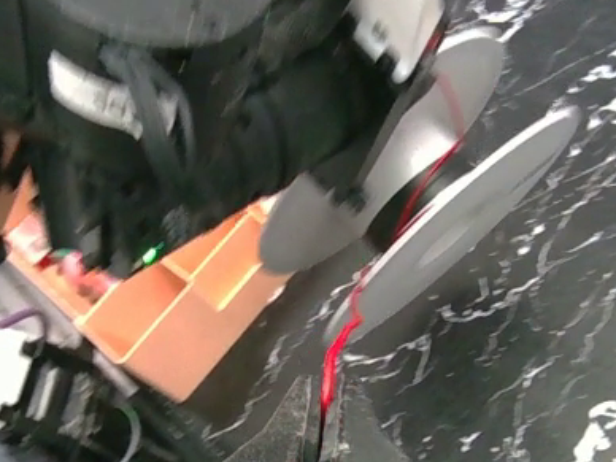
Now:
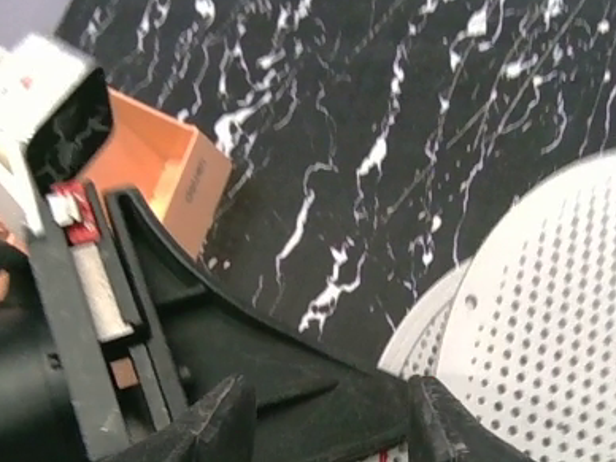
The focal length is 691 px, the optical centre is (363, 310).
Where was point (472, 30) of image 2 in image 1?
[613, 107]
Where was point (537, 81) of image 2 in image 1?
out of view
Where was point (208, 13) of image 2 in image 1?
hidden
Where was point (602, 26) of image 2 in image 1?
out of view
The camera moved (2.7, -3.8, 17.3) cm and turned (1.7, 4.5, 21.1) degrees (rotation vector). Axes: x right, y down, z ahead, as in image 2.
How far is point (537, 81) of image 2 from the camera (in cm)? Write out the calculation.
In image 1: out of view, so can't triangulate
Estimated depth ≈ 40.9 cm
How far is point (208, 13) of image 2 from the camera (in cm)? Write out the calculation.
In image 1: hidden, so can't triangulate
Estimated depth ≈ 55.6 cm
